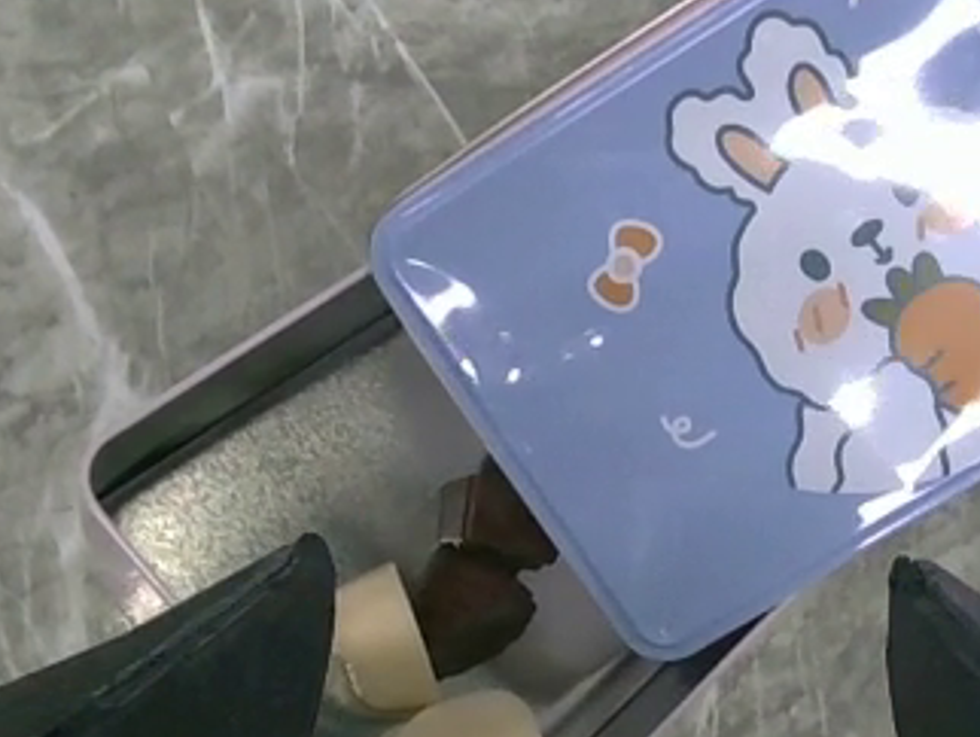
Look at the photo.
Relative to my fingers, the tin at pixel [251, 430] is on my left.
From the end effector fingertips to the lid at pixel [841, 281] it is 0.12 m.
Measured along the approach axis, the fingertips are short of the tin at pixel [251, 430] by 0.10 m.
